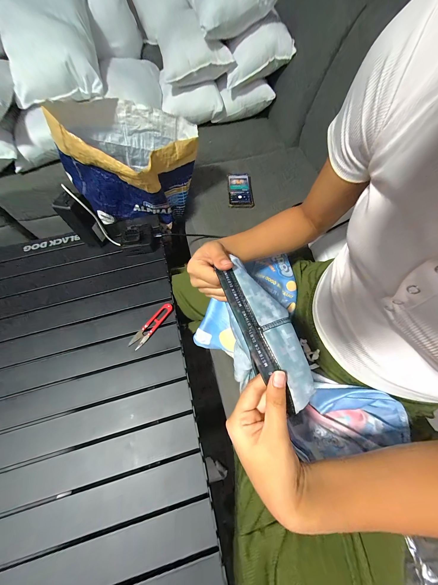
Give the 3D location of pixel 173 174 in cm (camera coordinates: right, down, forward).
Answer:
(-12.8, -33.1, 58.4)

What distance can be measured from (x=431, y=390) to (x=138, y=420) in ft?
1.431

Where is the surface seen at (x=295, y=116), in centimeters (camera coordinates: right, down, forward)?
(29.4, -67.5, 79.3)

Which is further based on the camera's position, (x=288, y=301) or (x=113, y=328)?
(x=113, y=328)

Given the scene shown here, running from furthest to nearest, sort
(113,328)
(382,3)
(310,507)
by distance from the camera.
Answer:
(382,3), (113,328), (310,507)

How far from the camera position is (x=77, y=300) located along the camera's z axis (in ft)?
1.586

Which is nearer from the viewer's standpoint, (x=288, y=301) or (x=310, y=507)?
(x=310, y=507)

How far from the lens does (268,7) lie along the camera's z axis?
683 mm

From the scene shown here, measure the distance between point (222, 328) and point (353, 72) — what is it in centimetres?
90.1

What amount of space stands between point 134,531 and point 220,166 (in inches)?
38.85

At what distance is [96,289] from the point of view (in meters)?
0.493

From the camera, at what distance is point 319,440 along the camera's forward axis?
29.7cm

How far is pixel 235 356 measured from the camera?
0.387 metres

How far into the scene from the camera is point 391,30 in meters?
0.168

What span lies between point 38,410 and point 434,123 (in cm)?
64.1

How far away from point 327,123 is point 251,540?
1098 millimetres

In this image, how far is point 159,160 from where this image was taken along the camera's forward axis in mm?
521

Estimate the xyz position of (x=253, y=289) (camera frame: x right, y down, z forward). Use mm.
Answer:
(40, -4, 241)

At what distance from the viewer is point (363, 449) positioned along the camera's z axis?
0.930 feet

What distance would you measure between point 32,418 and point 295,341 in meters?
0.487

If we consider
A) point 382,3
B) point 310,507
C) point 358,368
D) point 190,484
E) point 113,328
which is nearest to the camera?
point 310,507

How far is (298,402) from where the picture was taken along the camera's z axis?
0.212 meters

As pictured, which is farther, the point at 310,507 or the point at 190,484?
the point at 190,484
